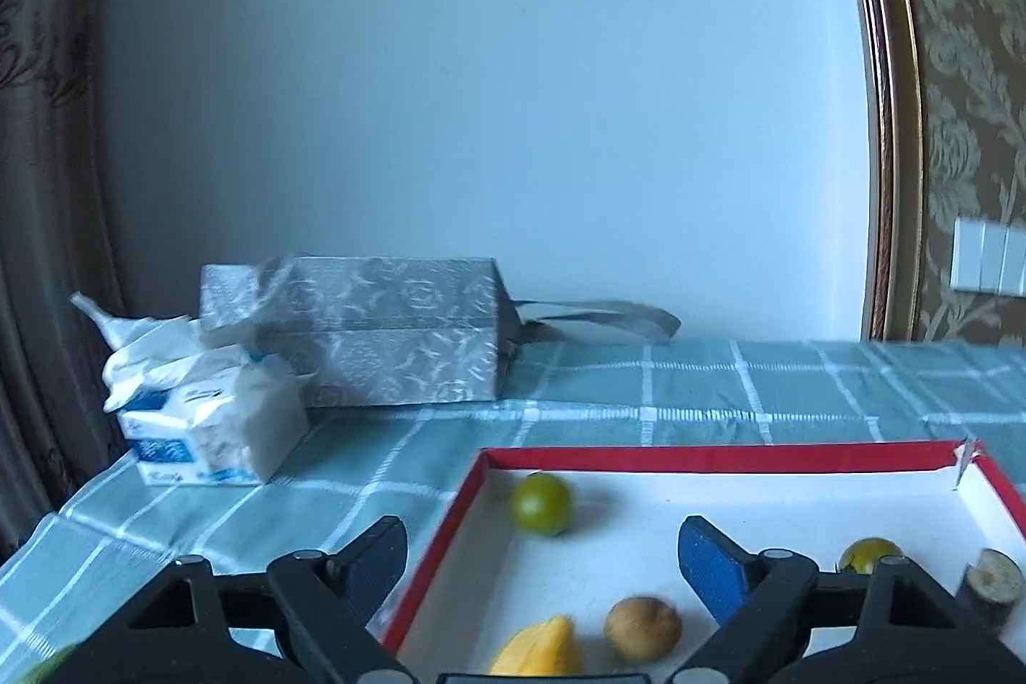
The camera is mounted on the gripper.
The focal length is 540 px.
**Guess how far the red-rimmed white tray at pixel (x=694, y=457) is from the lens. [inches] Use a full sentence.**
From where the picture was taken, the red-rimmed white tray at pixel (x=694, y=457) is about 12.0 inches away.

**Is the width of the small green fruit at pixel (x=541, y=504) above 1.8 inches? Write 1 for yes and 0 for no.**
0

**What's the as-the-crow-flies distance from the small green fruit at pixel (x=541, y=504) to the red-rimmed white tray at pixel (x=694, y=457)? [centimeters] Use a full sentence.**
As the crow flies, the small green fruit at pixel (x=541, y=504) to the red-rimmed white tray at pixel (x=694, y=457) is 9.5 centimeters.

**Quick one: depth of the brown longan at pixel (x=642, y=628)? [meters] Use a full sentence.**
Relative to the camera, the brown longan at pixel (x=642, y=628) sits at a depth of 0.201 meters.

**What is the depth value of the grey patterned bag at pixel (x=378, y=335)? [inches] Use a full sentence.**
The estimated depth of the grey patterned bag at pixel (x=378, y=335) from the camera is 17.3 inches.

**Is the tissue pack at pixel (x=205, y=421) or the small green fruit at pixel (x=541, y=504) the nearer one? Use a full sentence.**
Weighing the tissue pack at pixel (x=205, y=421) against the small green fruit at pixel (x=541, y=504) for camera distance, the nearer is the small green fruit.

